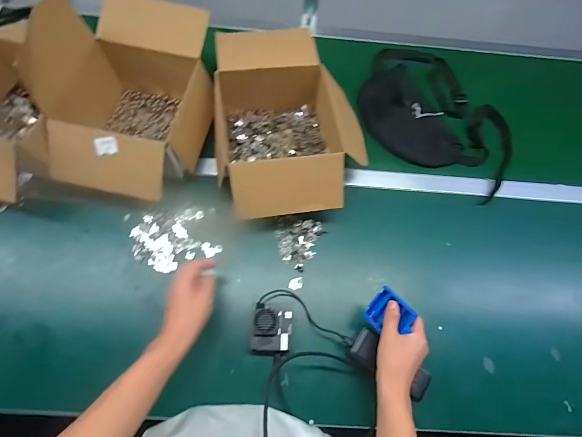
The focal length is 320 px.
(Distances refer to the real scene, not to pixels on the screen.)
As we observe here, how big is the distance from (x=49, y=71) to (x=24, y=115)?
24.9 centimetres

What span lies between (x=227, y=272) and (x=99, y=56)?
1.612 feet

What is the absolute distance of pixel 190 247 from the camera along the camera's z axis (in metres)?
0.618

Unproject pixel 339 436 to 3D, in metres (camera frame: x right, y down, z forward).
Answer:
(0.080, 0.363, 0.535)

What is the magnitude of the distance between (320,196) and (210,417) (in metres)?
0.385

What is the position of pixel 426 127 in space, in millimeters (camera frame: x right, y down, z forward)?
(303, -203, 717)

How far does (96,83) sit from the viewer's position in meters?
0.632

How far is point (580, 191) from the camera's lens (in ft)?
2.388

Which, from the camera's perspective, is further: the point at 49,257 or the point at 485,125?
the point at 485,125

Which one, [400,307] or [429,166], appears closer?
[400,307]

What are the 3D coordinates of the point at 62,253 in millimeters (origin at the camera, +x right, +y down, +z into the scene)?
(-435, 67, 611)

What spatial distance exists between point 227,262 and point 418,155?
1.573 feet

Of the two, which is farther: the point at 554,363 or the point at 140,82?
the point at 140,82

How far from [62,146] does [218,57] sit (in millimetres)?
332

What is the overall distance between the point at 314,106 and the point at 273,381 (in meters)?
0.572

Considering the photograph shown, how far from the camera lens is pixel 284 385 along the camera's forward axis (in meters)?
0.537

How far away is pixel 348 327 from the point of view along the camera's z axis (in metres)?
0.576

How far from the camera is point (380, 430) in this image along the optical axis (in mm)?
434

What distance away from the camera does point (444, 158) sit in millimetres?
712

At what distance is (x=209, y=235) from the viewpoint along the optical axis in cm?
63.1

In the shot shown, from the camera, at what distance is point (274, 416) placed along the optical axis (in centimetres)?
45.0

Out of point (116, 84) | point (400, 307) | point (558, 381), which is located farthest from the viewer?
point (116, 84)

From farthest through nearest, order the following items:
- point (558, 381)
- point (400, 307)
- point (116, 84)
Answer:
point (116, 84)
point (558, 381)
point (400, 307)
